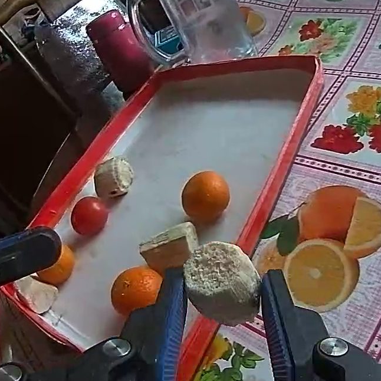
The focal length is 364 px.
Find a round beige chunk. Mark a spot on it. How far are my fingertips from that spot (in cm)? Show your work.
Where the fingertips would meet: at (224, 284), depth ~ 12.9 cm
Round beige chunk: at (221, 291), depth ~ 11.0 cm
Ahead = object depth - fingertip depth = 11.0 - 12.9 = -1.9 cm
Right of the fingertips ~ -0.1 cm
Down from the fingertips ~ -0.3 cm
Total distance = sqrt(ahead**2 + right**2 + down**2) = sqrt((-1.9)**2 + (-0.1)**2 + (-0.3)**2) = 1.9 cm
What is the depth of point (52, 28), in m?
0.682
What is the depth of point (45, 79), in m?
0.725
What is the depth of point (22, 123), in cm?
110.7
